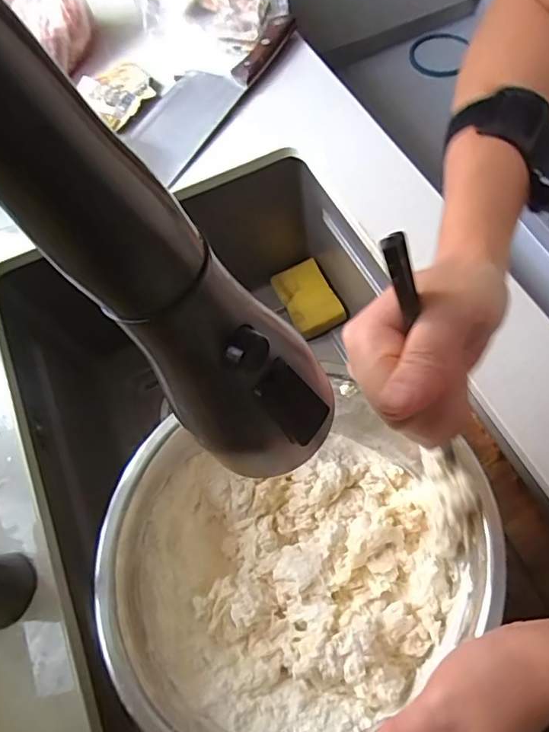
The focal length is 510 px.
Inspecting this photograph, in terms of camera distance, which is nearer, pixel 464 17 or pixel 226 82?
pixel 226 82

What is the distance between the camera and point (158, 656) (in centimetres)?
33.9

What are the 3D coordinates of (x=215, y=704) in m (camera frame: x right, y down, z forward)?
(-0.033, 0.209, 0.324)

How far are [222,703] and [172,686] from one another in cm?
3.3

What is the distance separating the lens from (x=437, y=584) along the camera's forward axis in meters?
0.341

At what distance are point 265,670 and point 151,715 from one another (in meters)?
0.073

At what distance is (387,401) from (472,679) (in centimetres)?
16.3

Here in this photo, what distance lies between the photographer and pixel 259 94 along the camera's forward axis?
0.597 meters

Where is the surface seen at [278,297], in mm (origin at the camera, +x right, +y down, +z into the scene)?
(12, -96, 709)

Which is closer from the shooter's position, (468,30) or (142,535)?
(142,535)

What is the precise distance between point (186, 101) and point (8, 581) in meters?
0.521

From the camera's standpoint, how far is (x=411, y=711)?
25.7cm

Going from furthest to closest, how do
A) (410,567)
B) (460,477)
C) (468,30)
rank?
1. (468,30)
2. (410,567)
3. (460,477)

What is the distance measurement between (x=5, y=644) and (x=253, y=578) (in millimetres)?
182

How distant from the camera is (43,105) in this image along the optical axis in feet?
0.283

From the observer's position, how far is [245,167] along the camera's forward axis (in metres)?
0.557

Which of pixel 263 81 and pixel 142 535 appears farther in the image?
pixel 263 81

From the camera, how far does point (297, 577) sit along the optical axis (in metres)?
0.356

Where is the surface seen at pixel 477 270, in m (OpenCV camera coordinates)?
(0.092, -0.043, 0.215)

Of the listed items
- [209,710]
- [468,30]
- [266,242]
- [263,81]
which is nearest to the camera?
[209,710]

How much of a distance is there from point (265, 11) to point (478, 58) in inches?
18.75

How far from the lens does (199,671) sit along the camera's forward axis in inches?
13.39

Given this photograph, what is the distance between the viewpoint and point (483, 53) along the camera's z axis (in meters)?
0.284
